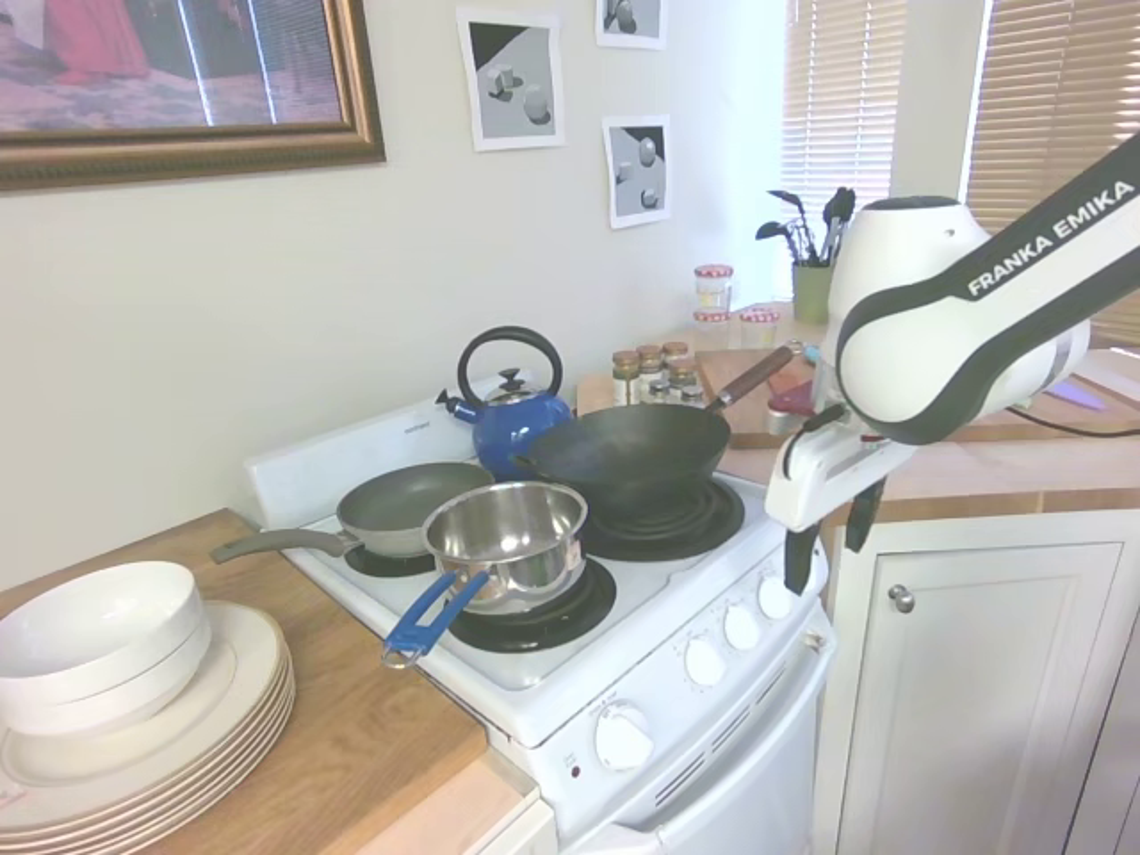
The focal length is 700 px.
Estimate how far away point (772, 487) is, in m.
0.578
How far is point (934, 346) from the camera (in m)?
0.403
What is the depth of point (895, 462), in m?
0.649
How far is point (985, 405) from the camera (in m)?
0.422
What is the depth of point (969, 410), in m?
0.409
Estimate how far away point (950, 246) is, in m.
0.486
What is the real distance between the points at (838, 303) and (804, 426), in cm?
9.9
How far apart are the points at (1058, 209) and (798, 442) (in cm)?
24.2
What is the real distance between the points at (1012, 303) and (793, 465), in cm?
21.6
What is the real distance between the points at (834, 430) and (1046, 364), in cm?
16.1
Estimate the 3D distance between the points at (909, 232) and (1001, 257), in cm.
13.1
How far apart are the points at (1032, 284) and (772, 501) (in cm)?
26.7
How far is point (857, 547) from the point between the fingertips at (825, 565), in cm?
4.1
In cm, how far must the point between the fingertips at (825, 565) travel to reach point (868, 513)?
6.5
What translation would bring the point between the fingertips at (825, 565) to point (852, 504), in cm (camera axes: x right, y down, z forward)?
2.7, -5.9, 0.2
